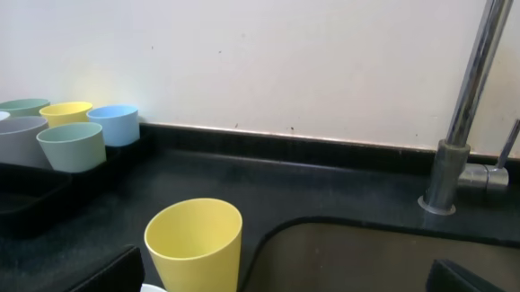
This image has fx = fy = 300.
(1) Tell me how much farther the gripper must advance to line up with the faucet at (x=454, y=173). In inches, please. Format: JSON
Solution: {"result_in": 10.1}
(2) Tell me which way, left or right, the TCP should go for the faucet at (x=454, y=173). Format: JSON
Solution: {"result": "right"}
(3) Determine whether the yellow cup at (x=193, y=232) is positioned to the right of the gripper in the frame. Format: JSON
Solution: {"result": false}
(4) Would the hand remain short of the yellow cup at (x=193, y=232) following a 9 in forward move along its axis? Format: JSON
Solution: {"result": false}
